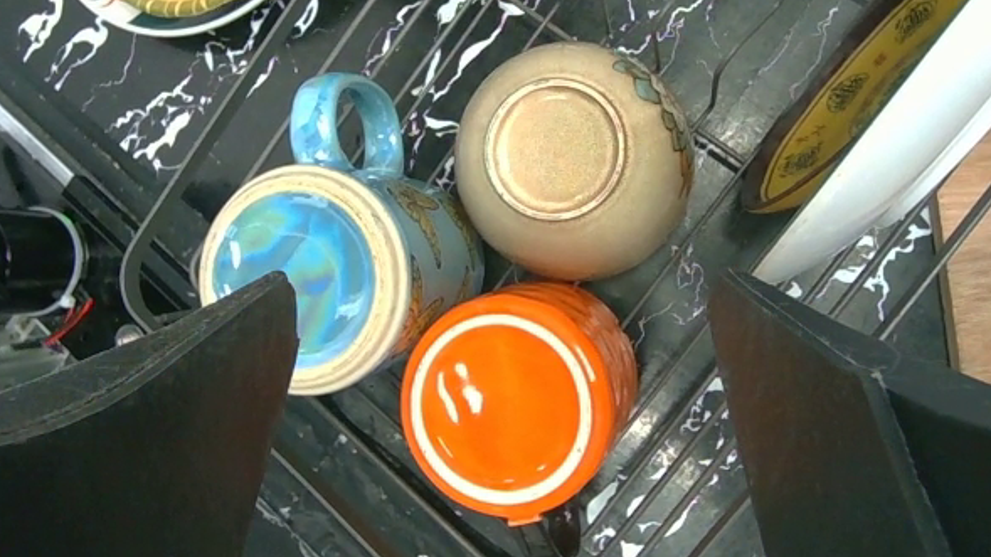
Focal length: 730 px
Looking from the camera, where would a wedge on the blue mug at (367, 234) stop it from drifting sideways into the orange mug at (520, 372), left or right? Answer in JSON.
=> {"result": "right"}
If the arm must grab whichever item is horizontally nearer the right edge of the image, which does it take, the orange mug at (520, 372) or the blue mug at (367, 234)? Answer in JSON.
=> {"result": "the orange mug"}
